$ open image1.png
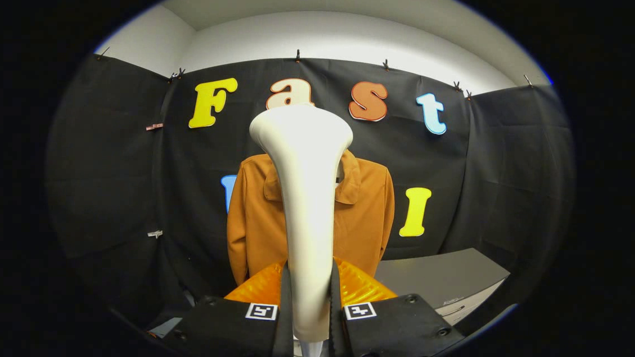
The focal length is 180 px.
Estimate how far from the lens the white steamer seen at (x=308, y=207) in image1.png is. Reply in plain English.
The white steamer seen at (x=308, y=207) in image1.png lies at roughly 11.5cm from the camera.
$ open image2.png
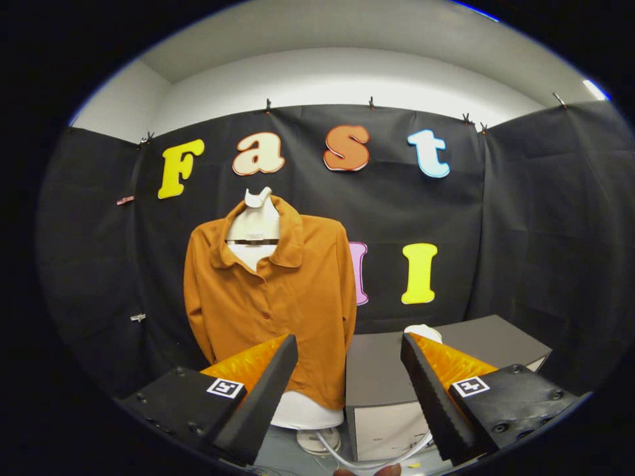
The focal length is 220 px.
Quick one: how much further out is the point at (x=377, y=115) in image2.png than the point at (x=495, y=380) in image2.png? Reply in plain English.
The camera's distance to the point at (x=377, y=115) in image2.png is greater than its distance to the point at (x=495, y=380) in image2.png by 79.3cm.
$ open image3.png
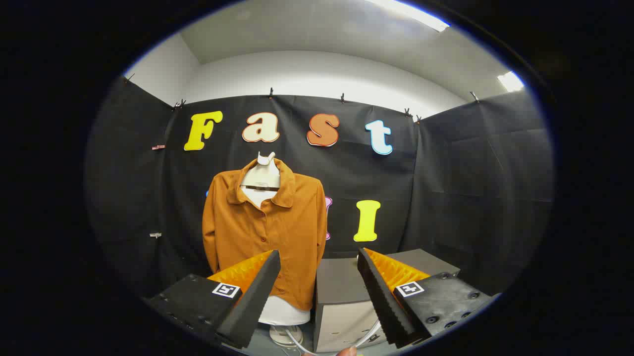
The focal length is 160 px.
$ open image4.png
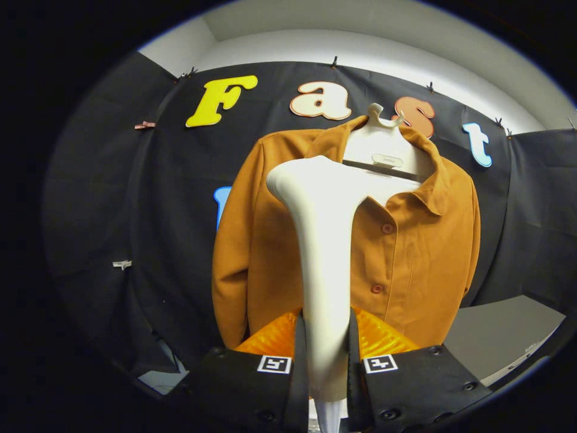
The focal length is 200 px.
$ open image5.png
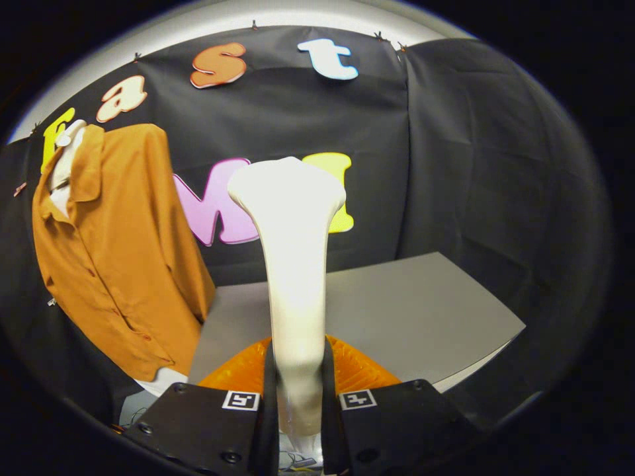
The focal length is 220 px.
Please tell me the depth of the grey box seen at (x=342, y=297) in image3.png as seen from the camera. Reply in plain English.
From where the picture was taken, the grey box seen at (x=342, y=297) in image3.png is about 34.0cm away.
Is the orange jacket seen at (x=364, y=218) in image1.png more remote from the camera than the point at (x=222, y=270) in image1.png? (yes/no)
no
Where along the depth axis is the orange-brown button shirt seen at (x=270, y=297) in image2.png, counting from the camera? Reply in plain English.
The camera sees the orange-brown button shirt seen at (x=270, y=297) in image2.png at a depth of 45.8cm.
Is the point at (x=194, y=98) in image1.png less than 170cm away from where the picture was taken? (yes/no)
yes
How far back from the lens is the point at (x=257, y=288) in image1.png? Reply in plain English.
The distance from the camera to the point at (x=257, y=288) in image1.png is 8.6cm.
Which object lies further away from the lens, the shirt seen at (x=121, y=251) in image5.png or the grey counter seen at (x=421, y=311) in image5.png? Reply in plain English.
As for the shirt seen at (x=121, y=251) in image5.png and the grey counter seen at (x=421, y=311) in image5.png, the farther away is the grey counter.
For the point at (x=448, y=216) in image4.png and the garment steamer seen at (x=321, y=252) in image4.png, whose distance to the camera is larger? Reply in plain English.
When the point at (x=448, y=216) in image4.png and the garment steamer seen at (x=321, y=252) in image4.png are compared by camera distance, the farther is the point at (x=448, y=216) in image4.png.
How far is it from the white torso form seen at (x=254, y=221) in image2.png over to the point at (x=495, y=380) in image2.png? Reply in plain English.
The actual distance between the white torso form seen at (x=254, y=221) in image2.png and the point at (x=495, y=380) in image2.png is close to 50.5cm.
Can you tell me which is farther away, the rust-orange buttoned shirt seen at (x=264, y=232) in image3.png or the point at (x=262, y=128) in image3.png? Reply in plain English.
From the camera's viewpoint, the farther of the rust-orange buttoned shirt seen at (x=264, y=232) in image3.png and the point at (x=262, y=128) in image3.png is the point at (x=262, y=128) in image3.png.
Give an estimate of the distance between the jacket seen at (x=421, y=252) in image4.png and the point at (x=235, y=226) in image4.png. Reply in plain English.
The segment joining the jacket seen at (x=421, y=252) in image4.png and the point at (x=235, y=226) in image4.png has a length of 25.7cm.
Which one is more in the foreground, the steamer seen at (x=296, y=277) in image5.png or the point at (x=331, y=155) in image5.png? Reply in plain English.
The nearer to the camera, of the steamer seen at (x=296, y=277) in image5.png and the point at (x=331, y=155) in image5.png, is the steamer seen at (x=296, y=277) in image5.png.
